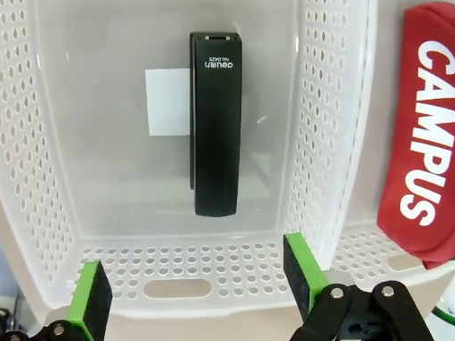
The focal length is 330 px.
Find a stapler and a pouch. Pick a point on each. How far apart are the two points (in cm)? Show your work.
Stapler: pixel (216, 123), depth ≈ 19.4 cm
Pouch: pixel (424, 135), depth ≈ 20.4 cm
Difference in the image plane ≈ 16.7 cm
Depth difference = 20.4 − 19.4 = 1.0 cm
Distance = √(difference in the image plane² + depth difference²) = √(16.7² + 1.0²) = 16.7 cm
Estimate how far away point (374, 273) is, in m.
0.24
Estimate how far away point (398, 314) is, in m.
0.08
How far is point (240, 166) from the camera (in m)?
0.26
